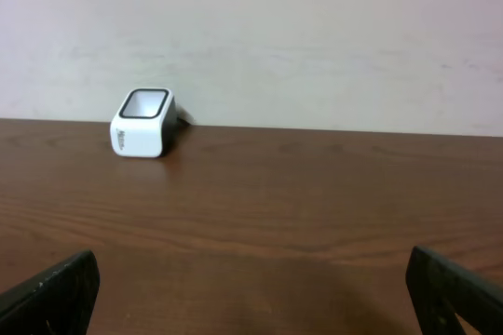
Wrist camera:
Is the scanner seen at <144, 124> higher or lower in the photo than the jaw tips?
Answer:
higher
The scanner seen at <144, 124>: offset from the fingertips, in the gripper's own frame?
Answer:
left: 16.9 cm, down: 6.5 cm and forward: 38.6 cm
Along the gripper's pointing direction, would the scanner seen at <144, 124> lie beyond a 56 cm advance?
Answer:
no
